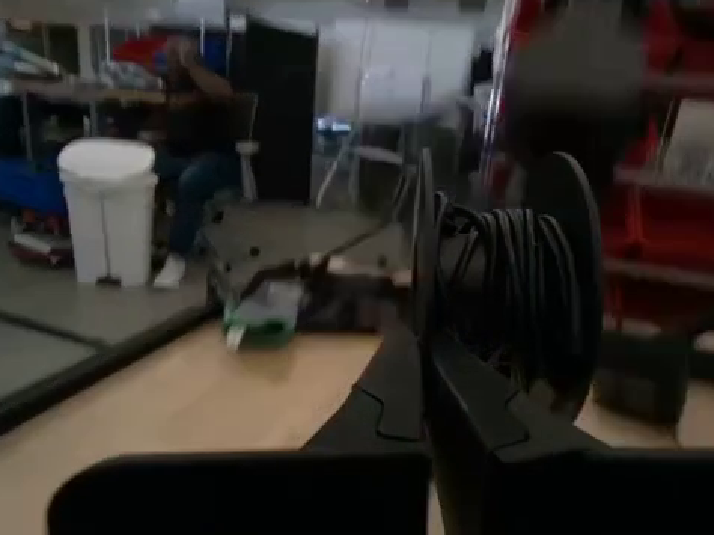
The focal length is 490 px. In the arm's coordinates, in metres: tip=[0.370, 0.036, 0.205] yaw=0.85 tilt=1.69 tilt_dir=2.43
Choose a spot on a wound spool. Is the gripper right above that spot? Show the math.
Wound spool: pixel (512, 287)
Spot straight below the gripper: (432, 352)
Error right in the picture ≈ 0.019 m
Error up in the picture ≈ 0.014 m
Picture right, in the arm's axes = (cos(yaw), sin(yaw)) = (cos(0.85), sin(0.85)) = (0.660, 0.751)
Picture up, in the arm's axes = (-sin(yaw), cos(yaw)) = (-0.751, 0.660)
Move = error right * picture right + error up * picture up = 0.019 * (0.660, 0.751) + 0.014 * (-0.751, 0.660) = (0.002, 0.024) m
New position = tip + move = (0.370, 0.036) + (0.002, 0.024) = (0.372, 0.060) m
Length of the move = sqrt(0.002^2 + 0.024^2) = 0.024 m
Lined up (within 0.02 m)? 0.024 >= 0.02, so no
